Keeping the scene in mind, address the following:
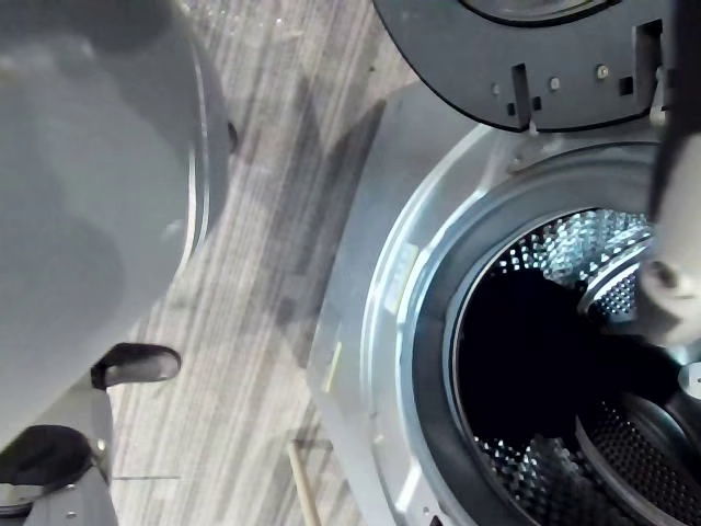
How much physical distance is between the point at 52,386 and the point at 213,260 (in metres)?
0.559

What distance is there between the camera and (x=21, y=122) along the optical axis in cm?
7.6

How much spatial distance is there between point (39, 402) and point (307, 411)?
751 mm

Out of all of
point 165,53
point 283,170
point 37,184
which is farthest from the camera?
point 283,170

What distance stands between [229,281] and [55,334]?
0.576 m

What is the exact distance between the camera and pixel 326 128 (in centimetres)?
59.5

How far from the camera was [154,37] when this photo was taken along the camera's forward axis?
4.21 inches

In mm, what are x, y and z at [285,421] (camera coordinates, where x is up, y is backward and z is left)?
(-347, -776, 174)

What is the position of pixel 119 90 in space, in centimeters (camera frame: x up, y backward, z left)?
(5.4, -9.7, 7.0)

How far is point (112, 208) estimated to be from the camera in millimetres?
96

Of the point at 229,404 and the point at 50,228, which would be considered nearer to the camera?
the point at 50,228

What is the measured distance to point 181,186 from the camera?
4.44 inches

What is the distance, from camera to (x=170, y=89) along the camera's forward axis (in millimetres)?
112

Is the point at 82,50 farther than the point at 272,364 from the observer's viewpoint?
No

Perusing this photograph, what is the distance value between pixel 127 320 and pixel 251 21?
1.939 ft

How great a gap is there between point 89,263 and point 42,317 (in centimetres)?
1.8

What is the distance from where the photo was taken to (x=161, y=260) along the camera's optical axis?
108 mm

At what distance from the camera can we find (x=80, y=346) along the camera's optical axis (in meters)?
0.092

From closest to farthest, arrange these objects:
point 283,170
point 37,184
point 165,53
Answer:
point 37,184
point 165,53
point 283,170

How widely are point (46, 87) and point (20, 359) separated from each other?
67mm

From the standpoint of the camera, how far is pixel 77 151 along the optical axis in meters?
0.086

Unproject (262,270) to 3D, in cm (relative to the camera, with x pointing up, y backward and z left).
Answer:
(0.6, -64.8, 19.0)

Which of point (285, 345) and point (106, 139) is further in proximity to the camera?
point (285, 345)
